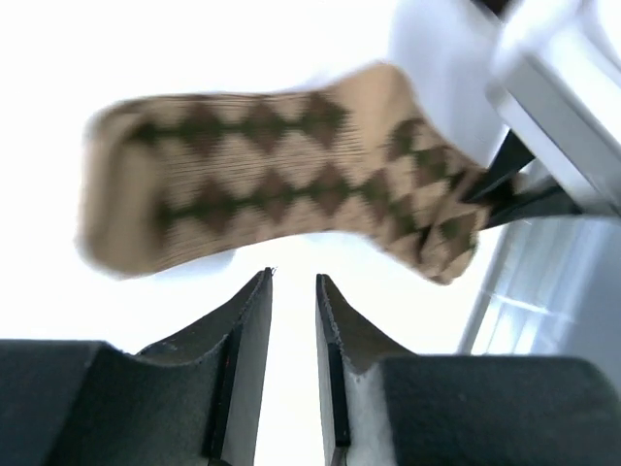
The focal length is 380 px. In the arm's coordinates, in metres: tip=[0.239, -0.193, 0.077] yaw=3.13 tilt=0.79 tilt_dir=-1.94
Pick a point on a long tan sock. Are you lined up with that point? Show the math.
Long tan sock: pixel (195, 177)
Where the gripper would land if lowered straight down: (257, 248)
Error right in the picture: about -0.033 m
Error up in the picture: about 0.040 m
Picture right, in the arm's axes = (cos(yaw), sin(yaw)) = (cos(3.13), sin(3.13)) = (-1.000, 0.012)
Picture up, in the arm's axes = (-sin(yaw), cos(yaw)) = (-0.012, -1.000)
Move = error right * picture right + error up * picture up = -0.033 * (-1.000, 0.012) + 0.040 * (-0.012, -1.000) = (0.033, -0.040) m
Target = tip + move = (0.239, -0.193) + (0.033, -0.040) = (0.272, -0.233) m
Length of the move = sqrt(0.033^2 + (-0.040)^2) = 0.052 m
Lined up (within 0.02 m)? 0.052 >= 0.02, so no
